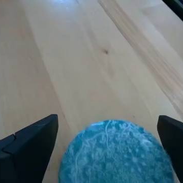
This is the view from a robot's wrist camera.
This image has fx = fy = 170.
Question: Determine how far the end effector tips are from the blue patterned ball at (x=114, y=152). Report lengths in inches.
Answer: I'd put it at 0.8 in.

